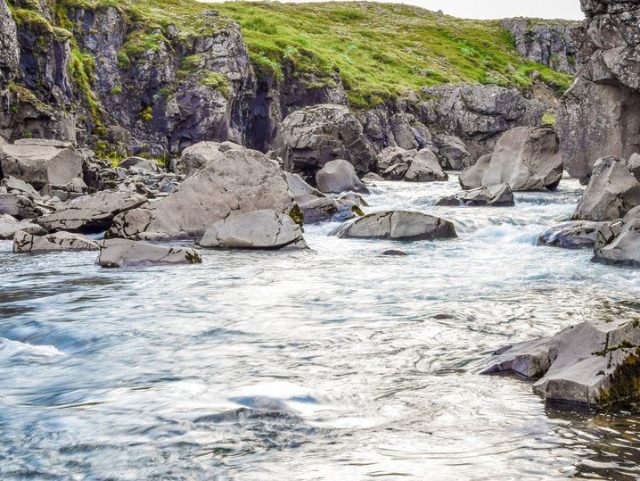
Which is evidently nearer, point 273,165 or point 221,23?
point 273,165

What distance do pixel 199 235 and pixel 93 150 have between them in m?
24.5

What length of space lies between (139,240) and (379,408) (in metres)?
13.9

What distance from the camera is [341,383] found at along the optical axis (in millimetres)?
8200

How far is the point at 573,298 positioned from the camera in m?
12.7

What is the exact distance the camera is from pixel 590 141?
33.6 m

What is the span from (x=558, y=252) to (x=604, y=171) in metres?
7.02

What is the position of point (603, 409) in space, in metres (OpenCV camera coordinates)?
(2.77, 1.64, 6.87)

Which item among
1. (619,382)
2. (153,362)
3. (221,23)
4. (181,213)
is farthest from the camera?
(221,23)

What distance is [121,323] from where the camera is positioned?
38.5 feet

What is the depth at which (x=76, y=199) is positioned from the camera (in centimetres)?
2482

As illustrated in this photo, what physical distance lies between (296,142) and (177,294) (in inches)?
1094

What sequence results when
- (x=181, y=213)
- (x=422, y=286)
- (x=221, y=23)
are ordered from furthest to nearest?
(x=221, y=23)
(x=181, y=213)
(x=422, y=286)

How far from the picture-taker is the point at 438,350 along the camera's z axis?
373 inches

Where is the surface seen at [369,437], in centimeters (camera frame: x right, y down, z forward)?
(46, 178, 654)

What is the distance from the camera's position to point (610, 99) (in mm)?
32453

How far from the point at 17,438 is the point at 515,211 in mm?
22643

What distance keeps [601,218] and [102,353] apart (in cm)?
1726

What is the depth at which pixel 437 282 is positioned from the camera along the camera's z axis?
14847 millimetres

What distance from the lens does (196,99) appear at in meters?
48.7

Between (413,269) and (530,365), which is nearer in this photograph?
(530,365)

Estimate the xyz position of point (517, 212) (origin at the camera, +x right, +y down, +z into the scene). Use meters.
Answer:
(7.45, -1.05, 26.25)
